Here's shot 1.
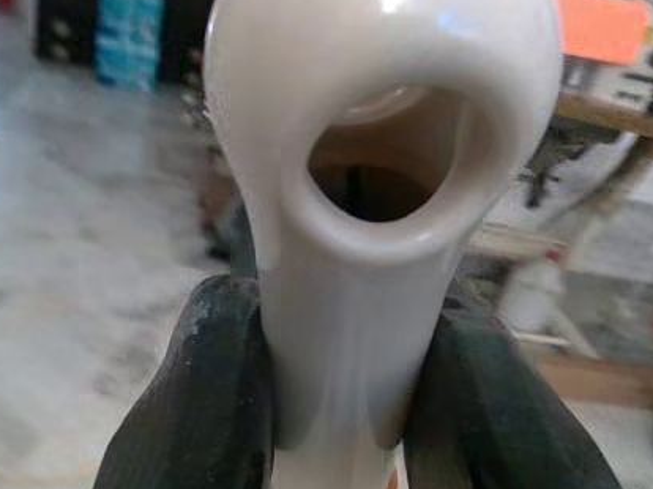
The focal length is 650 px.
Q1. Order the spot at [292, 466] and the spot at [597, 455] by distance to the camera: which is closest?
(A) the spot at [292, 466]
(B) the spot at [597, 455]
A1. (B)

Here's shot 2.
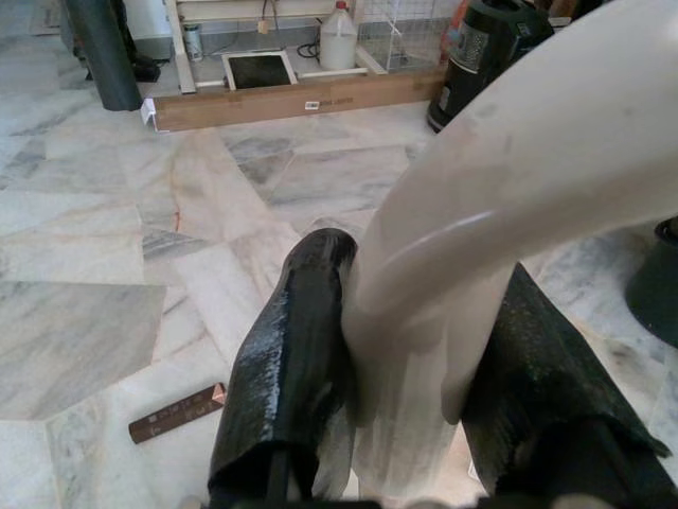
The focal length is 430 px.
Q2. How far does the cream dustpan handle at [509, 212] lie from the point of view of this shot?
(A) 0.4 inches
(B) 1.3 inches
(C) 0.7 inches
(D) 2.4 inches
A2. (D)

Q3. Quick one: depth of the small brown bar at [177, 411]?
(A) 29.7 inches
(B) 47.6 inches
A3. (A)

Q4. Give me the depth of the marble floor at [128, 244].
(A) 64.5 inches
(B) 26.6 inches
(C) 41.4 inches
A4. (C)

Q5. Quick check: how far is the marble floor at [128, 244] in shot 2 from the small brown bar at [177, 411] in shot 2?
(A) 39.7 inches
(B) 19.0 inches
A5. (B)

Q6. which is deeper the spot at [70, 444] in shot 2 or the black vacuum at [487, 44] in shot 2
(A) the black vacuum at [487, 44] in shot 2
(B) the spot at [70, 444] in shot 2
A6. (A)

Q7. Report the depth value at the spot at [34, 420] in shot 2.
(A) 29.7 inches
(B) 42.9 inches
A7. (A)

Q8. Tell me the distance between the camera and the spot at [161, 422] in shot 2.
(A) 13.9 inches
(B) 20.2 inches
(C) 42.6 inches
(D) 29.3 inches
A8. (D)

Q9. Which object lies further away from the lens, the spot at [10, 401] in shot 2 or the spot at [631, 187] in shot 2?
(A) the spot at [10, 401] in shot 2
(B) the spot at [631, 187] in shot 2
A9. (A)

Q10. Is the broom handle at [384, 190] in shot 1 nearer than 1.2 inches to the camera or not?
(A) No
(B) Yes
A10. (A)

